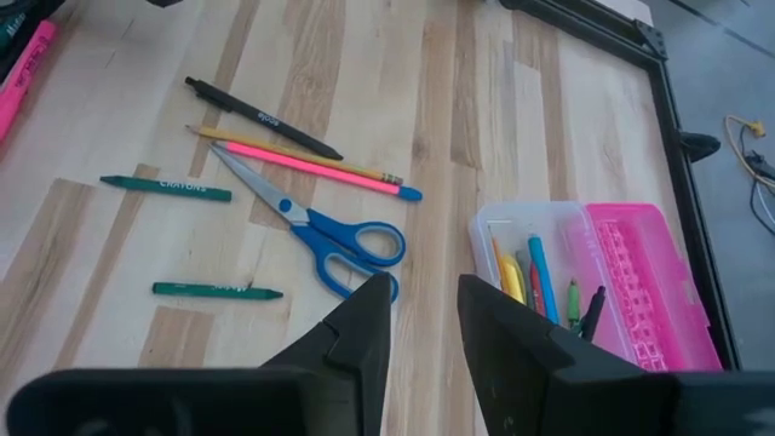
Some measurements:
Relative to the yellow pencil @ 216,133, is steering to the right a move away from or toward it?
A. away from
B. toward
A

Nudging the scissors sideways with fingers on its left side in the camera's view: toward the gripper or away from the gripper?
A. away from the gripper
B. toward the gripper
B

If a perception system reported the yellow pencil @ 216,133's side relative to the gripper in the camera view without error, which side would it report, right or left?
A. right
B. left
B

